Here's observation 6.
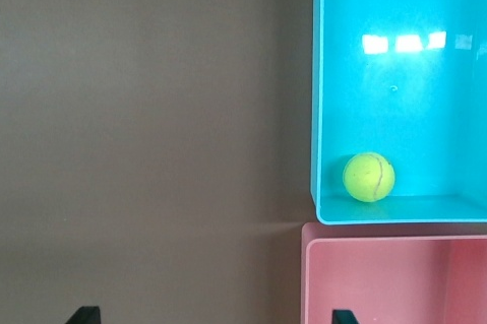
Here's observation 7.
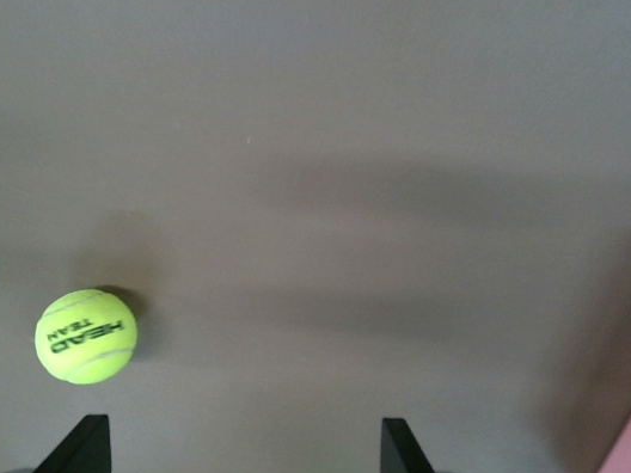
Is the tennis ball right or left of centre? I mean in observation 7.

left

